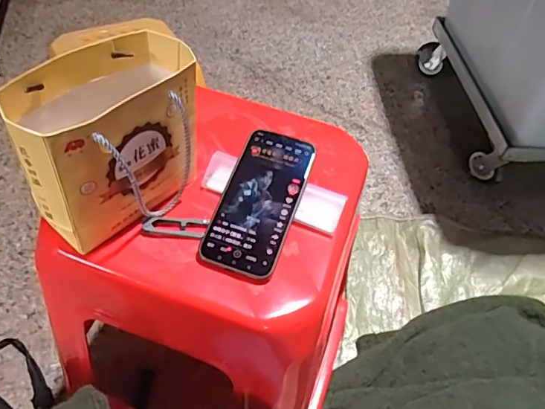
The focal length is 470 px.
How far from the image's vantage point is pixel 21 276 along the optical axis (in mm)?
926

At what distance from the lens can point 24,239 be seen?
979 mm

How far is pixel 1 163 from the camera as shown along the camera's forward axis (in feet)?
3.570

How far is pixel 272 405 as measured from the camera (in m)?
0.510

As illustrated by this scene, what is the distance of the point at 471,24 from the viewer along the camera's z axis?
1.195 metres

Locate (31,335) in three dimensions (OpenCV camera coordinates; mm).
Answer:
(-447, 243, 856)

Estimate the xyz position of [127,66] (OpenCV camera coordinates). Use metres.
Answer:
(-0.134, -0.127, 0.429)

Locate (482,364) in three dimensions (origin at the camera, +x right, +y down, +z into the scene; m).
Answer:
(0.369, 0.281, 0.832)

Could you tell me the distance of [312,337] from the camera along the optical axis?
44.2 centimetres

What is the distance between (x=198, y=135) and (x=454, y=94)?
1.054 m

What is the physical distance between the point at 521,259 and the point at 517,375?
31.9cm

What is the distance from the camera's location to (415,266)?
3.370 ft

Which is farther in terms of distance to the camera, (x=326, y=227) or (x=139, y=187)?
(x=326, y=227)

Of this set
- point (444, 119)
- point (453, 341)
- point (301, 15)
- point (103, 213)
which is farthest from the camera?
point (301, 15)

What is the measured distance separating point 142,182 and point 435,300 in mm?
749

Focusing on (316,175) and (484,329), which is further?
(484,329)

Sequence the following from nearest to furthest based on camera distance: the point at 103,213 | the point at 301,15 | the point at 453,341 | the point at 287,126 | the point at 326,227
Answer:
the point at 103,213 → the point at 326,227 → the point at 287,126 → the point at 453,341 → the point at 301,15

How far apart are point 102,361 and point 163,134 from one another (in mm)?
617

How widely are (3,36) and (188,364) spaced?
1.168m

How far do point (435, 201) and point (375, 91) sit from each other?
413 mm

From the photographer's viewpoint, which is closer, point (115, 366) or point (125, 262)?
point (125, 262)

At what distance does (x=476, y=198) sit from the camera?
118.3cm

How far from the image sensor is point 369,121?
1.332 meters
